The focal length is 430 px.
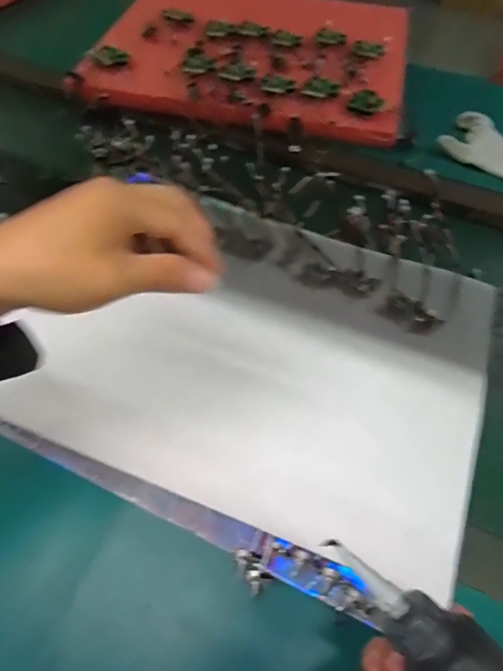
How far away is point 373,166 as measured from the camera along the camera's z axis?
0.63 m

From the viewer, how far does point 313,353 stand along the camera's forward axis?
44.5cm

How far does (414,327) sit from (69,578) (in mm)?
393

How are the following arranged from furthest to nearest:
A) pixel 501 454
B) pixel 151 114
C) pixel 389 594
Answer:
1. pixel 151 114
2. pixel 501 454
3. pixel 389 594

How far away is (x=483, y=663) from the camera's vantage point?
188 millimetres

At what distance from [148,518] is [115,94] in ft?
1.95

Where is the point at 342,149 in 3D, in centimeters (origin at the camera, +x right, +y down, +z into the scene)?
(12.9, -25.9, 63.6)

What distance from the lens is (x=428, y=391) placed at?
0.41 m

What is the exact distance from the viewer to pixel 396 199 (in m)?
0.60

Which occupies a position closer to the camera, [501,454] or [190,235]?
[190,235]

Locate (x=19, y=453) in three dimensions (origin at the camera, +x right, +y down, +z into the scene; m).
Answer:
(-0.213, 0.109, 0.387)

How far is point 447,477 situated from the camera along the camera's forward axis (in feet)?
1.16

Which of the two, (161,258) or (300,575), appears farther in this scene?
(300,575)

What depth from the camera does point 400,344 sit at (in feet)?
1.46

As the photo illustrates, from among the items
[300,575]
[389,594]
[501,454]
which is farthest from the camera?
[501,454]

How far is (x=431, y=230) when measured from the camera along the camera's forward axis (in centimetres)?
56.0

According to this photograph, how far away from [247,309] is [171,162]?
31.6 centimetres

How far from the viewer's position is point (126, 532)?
34.4 centimetres

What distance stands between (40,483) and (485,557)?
0.39 metres

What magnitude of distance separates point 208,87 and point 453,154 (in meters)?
0.37

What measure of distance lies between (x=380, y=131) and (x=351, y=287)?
28.4 centimetres

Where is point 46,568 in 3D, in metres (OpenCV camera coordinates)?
(-0.166, 0.189, 0.331)

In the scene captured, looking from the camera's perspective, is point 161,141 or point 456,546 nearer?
point 456,546
